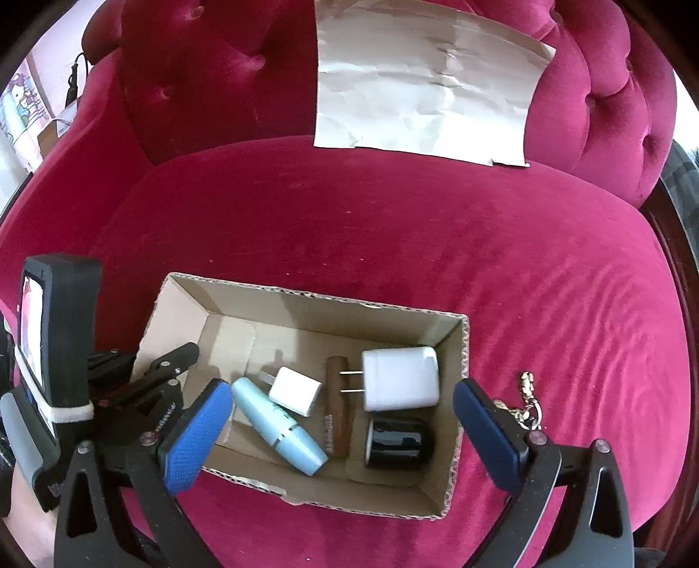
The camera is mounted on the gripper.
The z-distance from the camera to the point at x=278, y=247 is 9.9 inches.
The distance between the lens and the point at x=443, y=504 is 4.0 inches.
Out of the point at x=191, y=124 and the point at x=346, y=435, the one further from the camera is the point at x=191, y=124.
